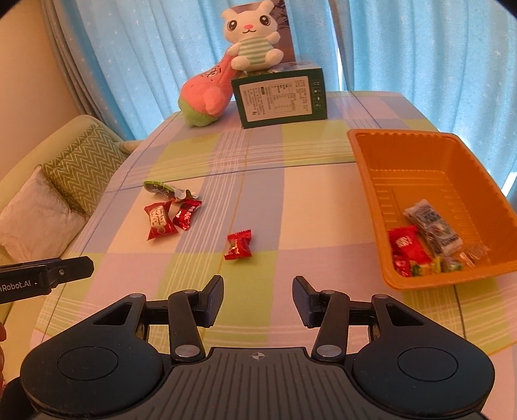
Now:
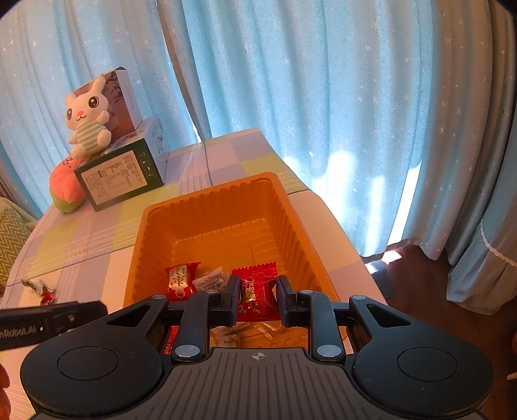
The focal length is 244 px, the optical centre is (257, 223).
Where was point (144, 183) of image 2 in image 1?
[309, 112]
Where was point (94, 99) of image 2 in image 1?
[265, 18]
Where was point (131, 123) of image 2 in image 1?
[292, 53]
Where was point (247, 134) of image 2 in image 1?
[394, 96]
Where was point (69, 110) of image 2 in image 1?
[233, 21]
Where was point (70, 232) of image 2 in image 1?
[210, 143]
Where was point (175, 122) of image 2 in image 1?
[324, 66]
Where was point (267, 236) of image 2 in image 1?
[448, 186]
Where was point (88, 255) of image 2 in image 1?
[248, 166]
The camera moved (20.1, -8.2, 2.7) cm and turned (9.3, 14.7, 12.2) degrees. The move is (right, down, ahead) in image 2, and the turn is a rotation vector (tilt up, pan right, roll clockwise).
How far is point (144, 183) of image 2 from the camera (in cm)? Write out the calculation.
In image 1: (309, 112)
Lens distortion: too large to triangulate
Depth ≈ 52.5 cm
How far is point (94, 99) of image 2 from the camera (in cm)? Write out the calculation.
In image 1: (265, 18)
Lens distortion: too large to triangulate
Depth ≈ 41.7 cm
